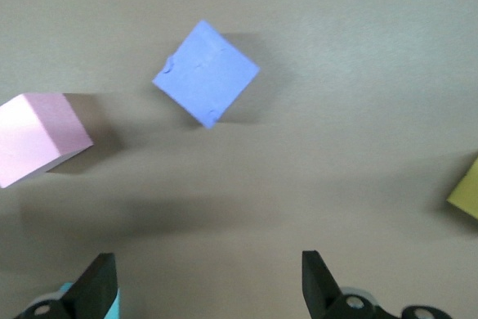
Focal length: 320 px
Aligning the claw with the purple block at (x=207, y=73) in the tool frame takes 1 cm to the left and 10 cm up.
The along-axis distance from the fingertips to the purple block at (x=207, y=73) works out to 10 cm.
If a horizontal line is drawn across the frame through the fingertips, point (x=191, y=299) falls below it.
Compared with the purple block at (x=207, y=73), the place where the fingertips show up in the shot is lower.
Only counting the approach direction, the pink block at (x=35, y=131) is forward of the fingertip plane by 11 cm.
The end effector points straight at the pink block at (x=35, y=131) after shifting 15 cm to the left and 6 cm up.
